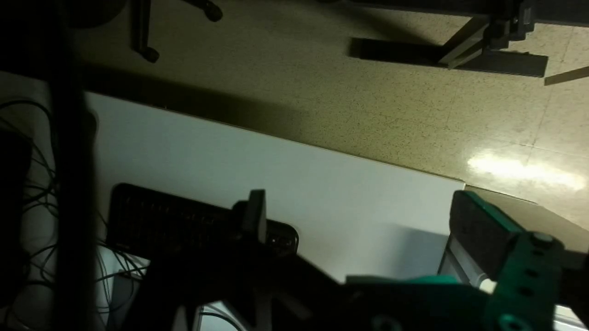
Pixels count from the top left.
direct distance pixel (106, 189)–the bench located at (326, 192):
53.9 cm
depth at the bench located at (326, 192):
70.9 cm
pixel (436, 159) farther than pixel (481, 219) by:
124.6 cm
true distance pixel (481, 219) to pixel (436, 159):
134.3 cm
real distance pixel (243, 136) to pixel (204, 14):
100.9 cm
